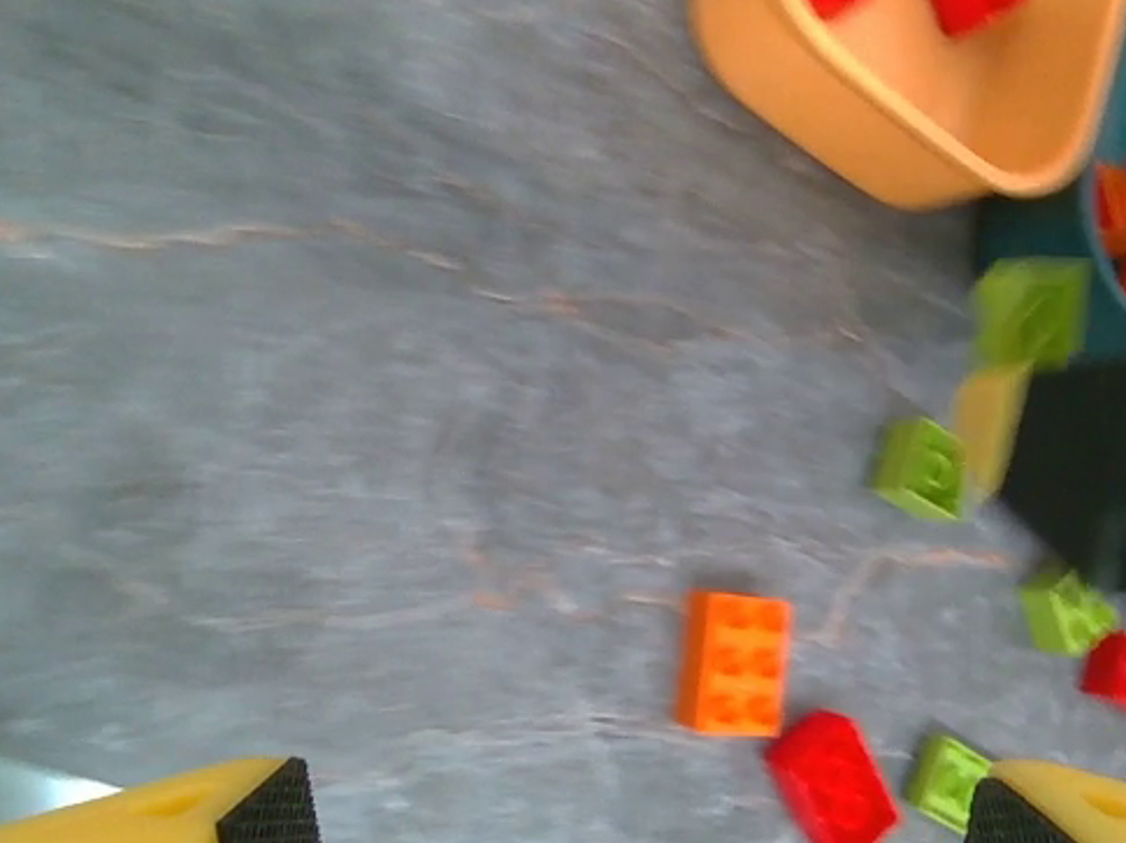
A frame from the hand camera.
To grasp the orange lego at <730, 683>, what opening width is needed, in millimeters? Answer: It's about 37mm across.
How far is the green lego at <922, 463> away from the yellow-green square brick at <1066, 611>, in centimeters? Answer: It comes to 10.7cm.
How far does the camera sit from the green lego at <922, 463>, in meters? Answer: Close to 0.358m.
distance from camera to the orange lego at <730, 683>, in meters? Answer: I'd say 0.315m.
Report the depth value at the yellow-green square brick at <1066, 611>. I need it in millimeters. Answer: 397mm.
